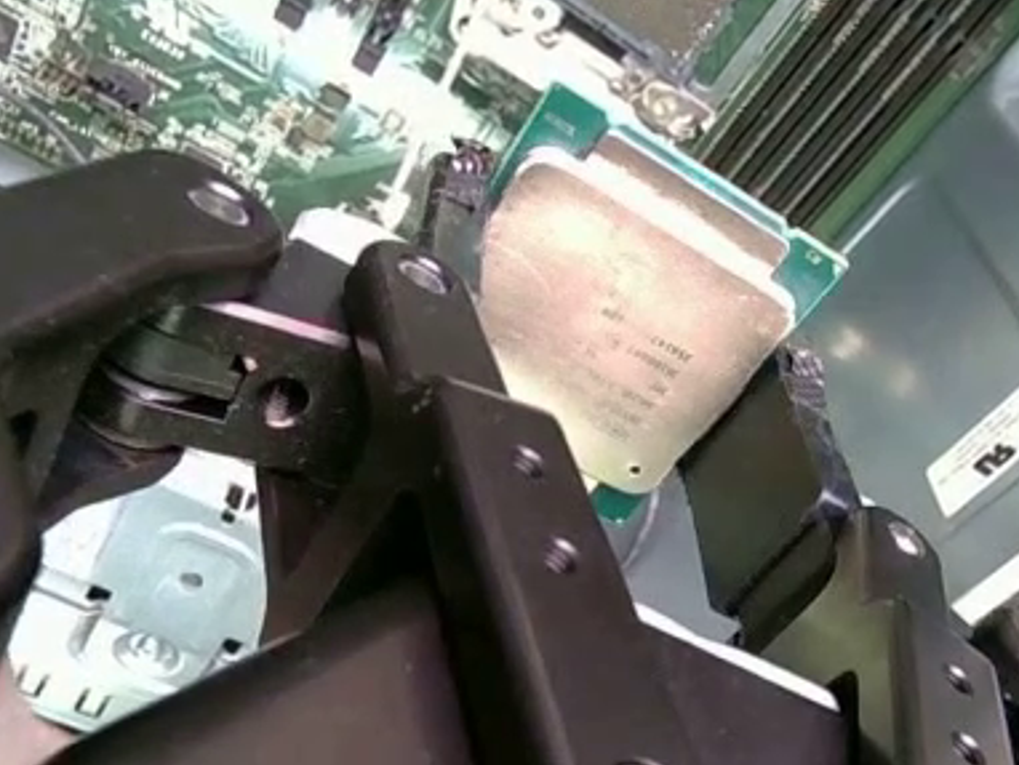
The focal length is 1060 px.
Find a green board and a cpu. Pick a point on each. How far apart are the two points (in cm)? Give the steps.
Green board: pixel (14, 1), depth ~ 26.3 cm
Cpu: pixel (625, 321), depth ~ 15.0 cm
Offset in the image plane ~ 17.8 cm
Depth offset = 26.3 - 15.0 = 11.3 cm
Total distance = sqrt(offset in the image plane**2 + depth offset**2) = sqrt(17.8**2 + 11.3**2) = 21.1 cm
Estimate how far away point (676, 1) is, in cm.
26.0
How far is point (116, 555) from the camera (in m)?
0.28
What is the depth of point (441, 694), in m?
0.08
